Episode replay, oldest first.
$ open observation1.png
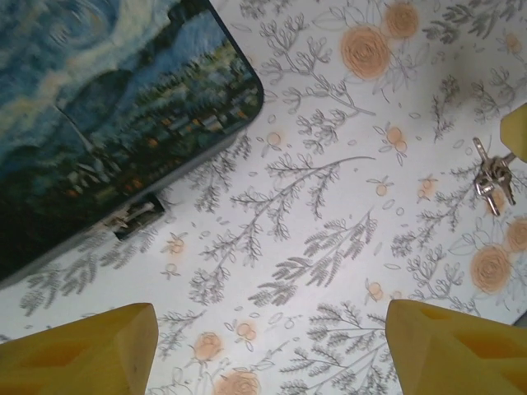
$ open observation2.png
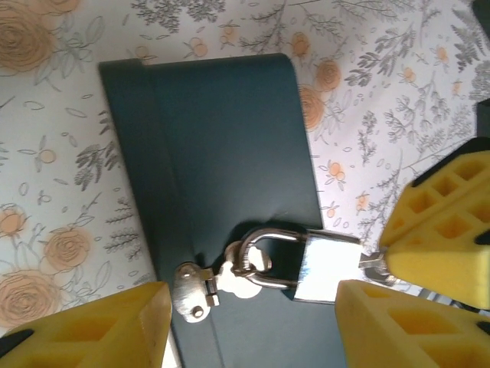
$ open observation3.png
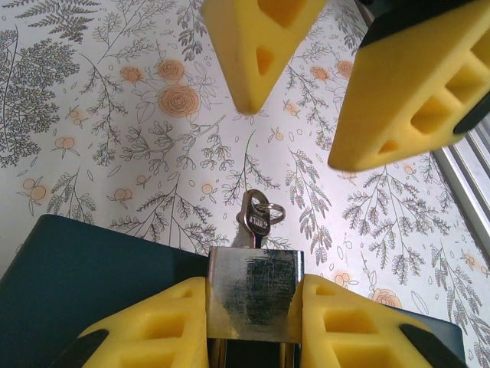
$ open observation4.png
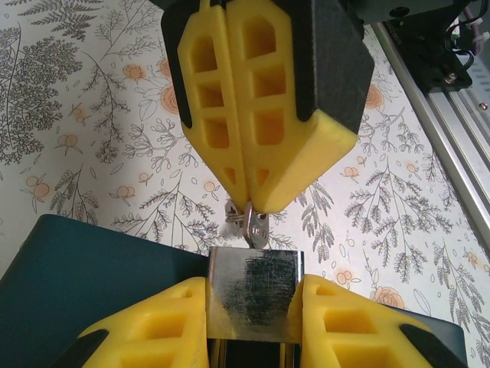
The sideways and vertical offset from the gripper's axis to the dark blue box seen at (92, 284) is 2.1 inches to the left and 0.0 inches up.
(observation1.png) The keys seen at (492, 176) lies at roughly 10.3 inches from the camera.
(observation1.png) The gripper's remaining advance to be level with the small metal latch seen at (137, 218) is 3.2 inches.
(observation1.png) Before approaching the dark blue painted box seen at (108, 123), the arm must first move 2.5 inches to the left and 1.7 inches up.
